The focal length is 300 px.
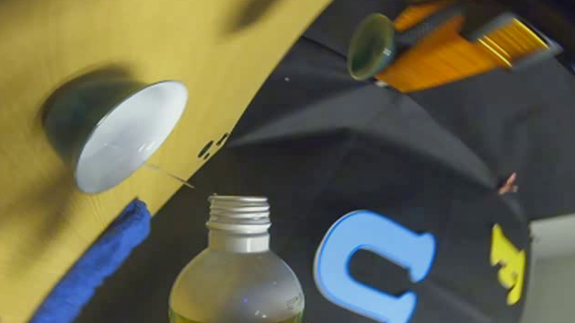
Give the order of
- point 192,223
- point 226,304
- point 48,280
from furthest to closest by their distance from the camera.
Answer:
point 192,223
point 48,280
point 226,304

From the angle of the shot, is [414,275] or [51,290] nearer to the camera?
[51,290]

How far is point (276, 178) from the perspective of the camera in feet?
1.995

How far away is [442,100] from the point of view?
22.39 inches

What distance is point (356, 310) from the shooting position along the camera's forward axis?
1.831ft

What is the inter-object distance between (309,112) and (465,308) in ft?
2.217

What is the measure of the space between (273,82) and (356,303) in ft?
1.843

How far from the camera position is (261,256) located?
0.118 meters

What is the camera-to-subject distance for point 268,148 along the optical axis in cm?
61.1

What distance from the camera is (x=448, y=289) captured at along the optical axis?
1.911ft

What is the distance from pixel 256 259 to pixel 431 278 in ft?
2.111

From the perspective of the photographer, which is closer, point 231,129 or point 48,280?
point 48,280

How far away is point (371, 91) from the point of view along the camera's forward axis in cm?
59.2

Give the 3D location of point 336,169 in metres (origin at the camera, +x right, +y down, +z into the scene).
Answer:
(0.102, 0.017, 0.607)

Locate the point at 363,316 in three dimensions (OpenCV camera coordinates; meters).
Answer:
(0.187, 0.374, 0.555)

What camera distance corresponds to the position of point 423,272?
0.589m

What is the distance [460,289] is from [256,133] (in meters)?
0.648
